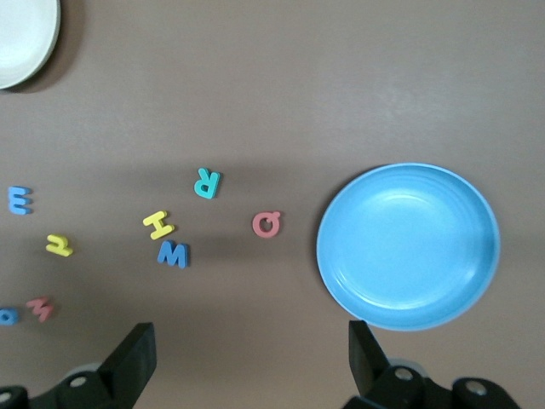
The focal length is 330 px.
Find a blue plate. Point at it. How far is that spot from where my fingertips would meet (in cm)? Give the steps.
Where the fingertips would meet: pixel (252, 325), depth ≈ 16.4 cm
Blue plate: pixel (407, 247), depth ≈ 38.7 cm
Forward = object depth − fingertip depth = 38.7 − 16.4 = 22.3 cm
Right of the fingertips ≈ 16.8 cm
Down from the fingertips ≈ -1.1 cm
Total distance = √(forward² + right² + down²) = √(22.3² + 16.8² + (-1.1)²) = 27.9 cm
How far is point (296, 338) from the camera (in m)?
0.433
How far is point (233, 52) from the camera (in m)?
0.379
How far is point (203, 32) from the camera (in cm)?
37.9
